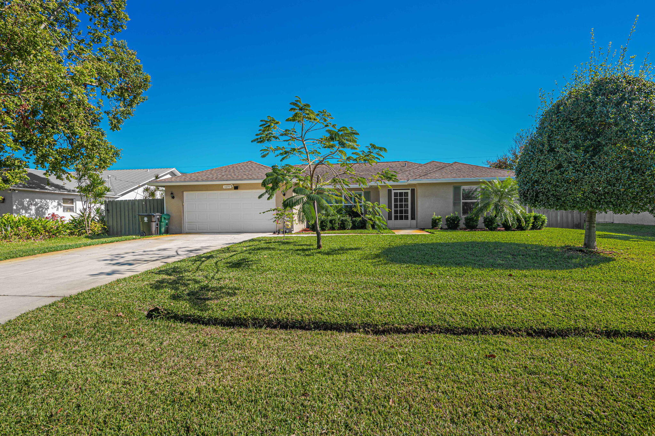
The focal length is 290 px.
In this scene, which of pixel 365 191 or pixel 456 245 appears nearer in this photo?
pixel 456 245

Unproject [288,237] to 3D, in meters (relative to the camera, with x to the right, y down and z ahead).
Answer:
(-1.46, 0.70, 10.67)

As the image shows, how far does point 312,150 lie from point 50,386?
5.76 meters

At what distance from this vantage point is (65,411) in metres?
2.01

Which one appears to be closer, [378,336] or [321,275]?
[378,336]

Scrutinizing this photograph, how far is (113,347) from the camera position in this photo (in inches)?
113

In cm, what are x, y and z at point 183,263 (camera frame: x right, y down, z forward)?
(-325, 102, 649)

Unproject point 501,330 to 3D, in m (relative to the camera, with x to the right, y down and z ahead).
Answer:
(1.94, 1.25, 3.21)

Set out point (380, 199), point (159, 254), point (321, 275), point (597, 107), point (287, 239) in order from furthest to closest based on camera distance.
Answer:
point (380, 199), point (287, 239), point (159, 254), point (597, 107), point (321, 275)

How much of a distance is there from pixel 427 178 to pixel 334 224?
511cm

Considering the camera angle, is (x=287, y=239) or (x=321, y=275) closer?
(x=321, y=275)

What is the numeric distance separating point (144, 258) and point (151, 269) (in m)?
1.78

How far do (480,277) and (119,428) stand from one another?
16.6ft

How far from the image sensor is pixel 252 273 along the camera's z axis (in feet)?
17.7

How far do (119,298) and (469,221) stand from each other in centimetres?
1356

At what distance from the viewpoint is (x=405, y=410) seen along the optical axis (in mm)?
2004

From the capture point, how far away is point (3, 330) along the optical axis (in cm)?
321

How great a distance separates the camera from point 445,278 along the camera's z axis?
196 inches

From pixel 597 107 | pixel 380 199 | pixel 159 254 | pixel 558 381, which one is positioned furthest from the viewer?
pixel 380 199

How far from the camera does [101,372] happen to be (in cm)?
246

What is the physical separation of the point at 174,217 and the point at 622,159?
16.0 metres

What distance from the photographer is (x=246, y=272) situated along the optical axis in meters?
5.45

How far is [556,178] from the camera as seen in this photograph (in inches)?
264
